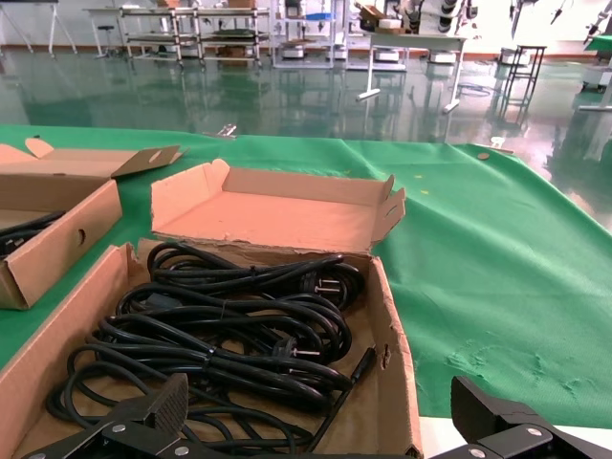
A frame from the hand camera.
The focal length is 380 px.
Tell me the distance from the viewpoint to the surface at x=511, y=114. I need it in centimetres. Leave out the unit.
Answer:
337.4
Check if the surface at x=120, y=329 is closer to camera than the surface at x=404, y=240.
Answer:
Yes
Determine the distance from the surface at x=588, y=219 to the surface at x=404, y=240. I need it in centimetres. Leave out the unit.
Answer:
25.1
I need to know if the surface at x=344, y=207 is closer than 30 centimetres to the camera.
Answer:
No
